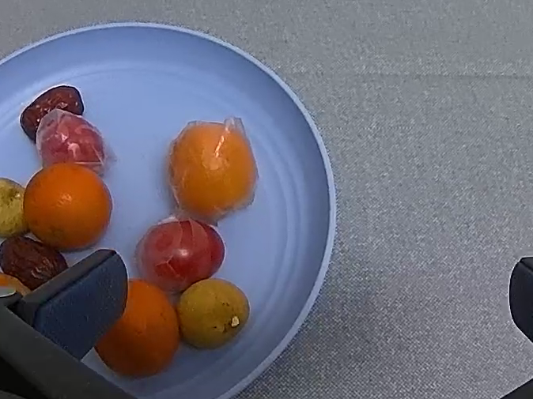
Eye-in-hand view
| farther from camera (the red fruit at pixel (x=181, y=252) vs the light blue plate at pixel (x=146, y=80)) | the light blue plate |
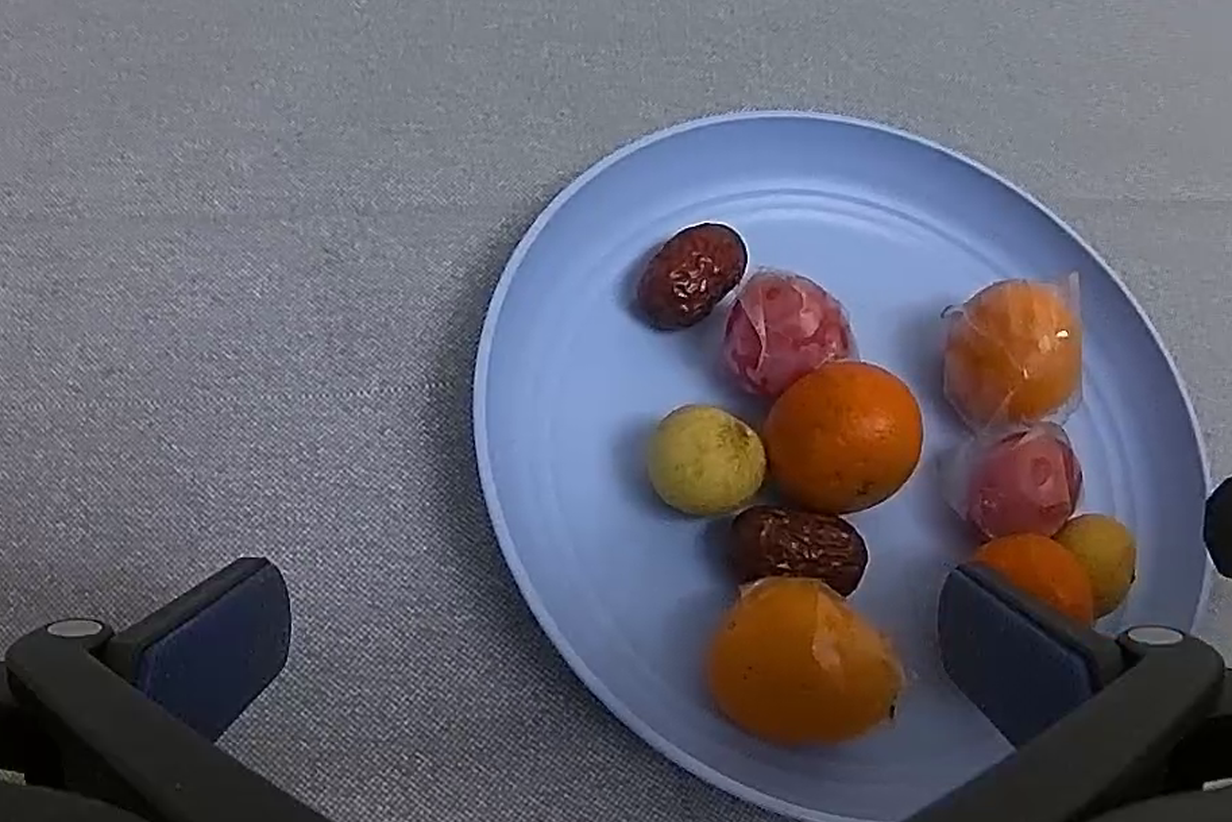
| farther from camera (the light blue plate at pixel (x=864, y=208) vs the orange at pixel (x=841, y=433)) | the light blue plate |
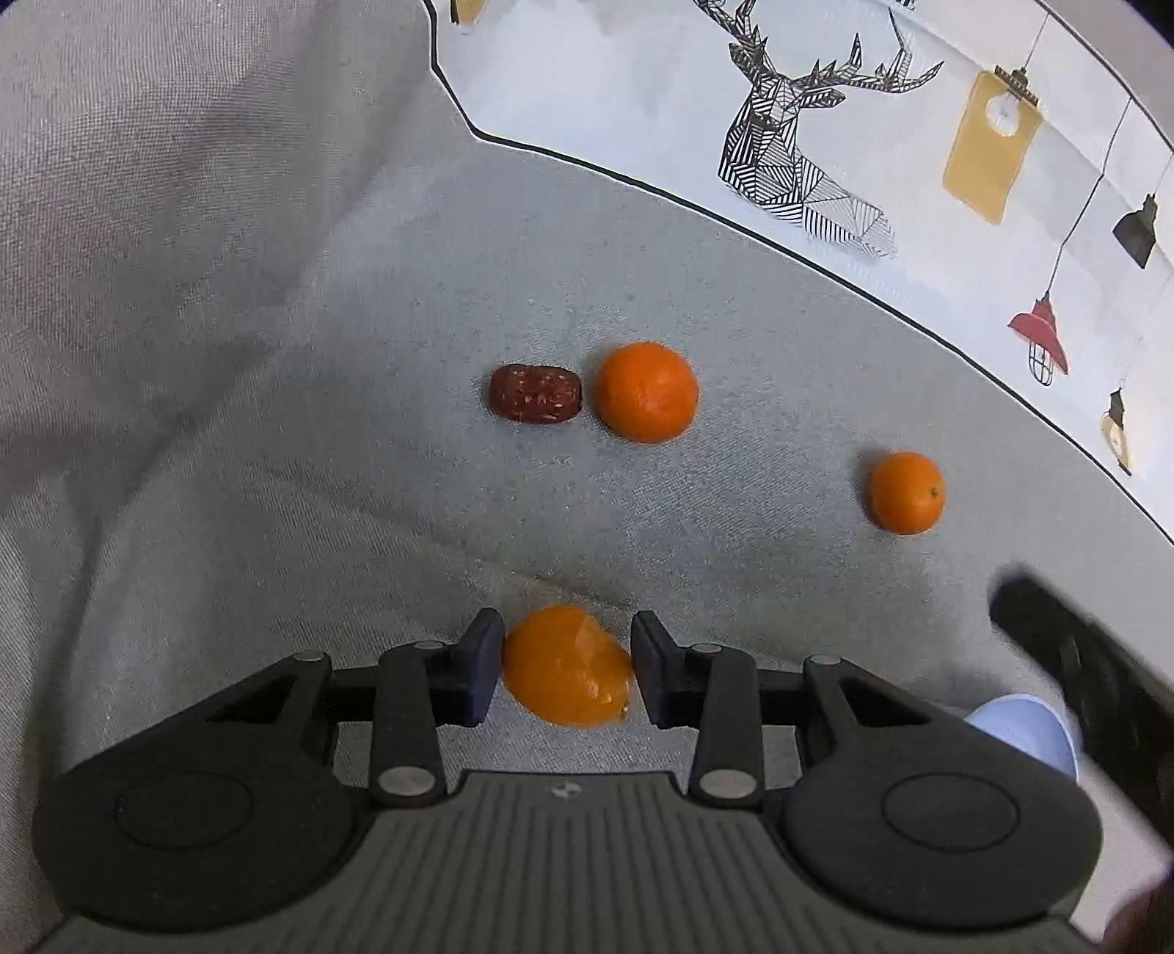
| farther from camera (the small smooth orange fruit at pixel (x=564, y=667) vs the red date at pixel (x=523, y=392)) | the red date |
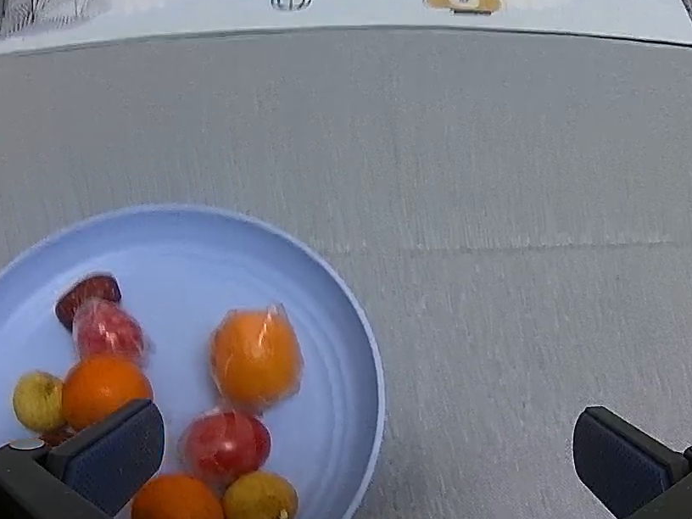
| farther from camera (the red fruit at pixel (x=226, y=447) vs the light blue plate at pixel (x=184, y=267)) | the light blue plate |
